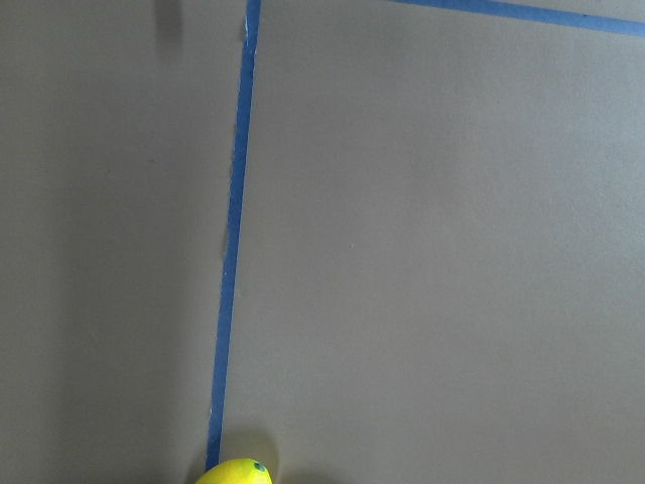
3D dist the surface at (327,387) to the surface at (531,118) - 25.6 centimeters
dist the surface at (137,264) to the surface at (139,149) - 8.3 centimeters
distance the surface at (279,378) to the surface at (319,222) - 12.2 centimeters
